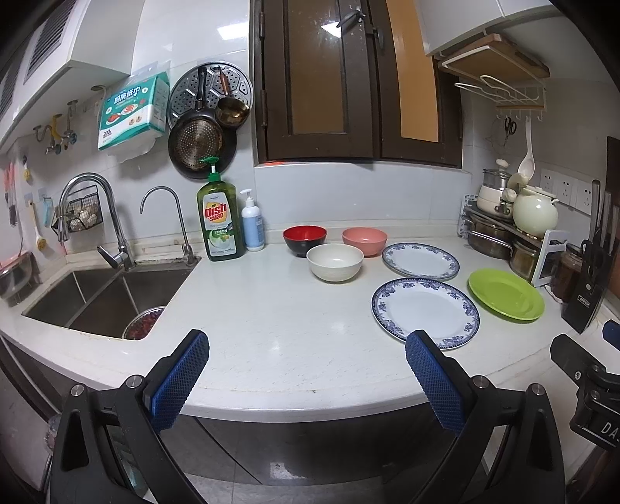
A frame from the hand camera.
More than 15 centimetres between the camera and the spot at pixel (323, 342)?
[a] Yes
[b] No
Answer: [a] Yes
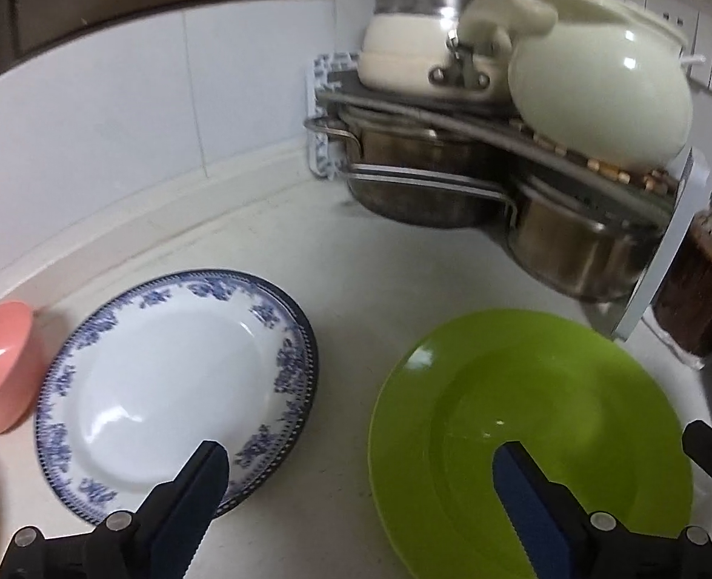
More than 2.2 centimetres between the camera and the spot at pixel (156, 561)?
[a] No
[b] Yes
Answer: [b] Yes
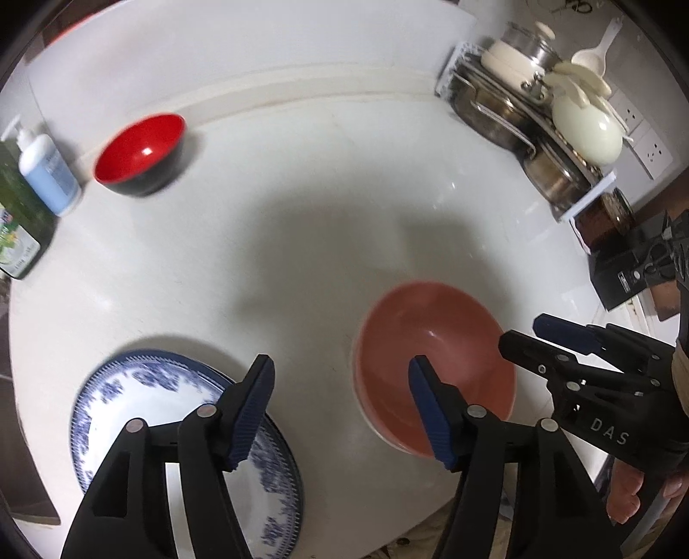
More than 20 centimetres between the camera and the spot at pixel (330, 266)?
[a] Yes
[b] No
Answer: [a] Yes
